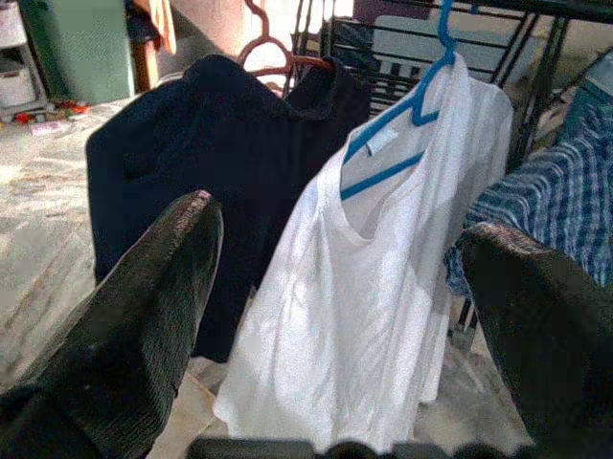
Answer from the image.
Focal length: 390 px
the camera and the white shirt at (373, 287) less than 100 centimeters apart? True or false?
true

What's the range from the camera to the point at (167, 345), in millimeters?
69 millimeters

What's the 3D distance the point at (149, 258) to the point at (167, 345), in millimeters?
16 millimeters

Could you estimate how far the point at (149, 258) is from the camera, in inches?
2.7 inches

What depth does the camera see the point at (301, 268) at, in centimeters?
40.3 centimeters

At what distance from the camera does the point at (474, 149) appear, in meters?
0.487 meters

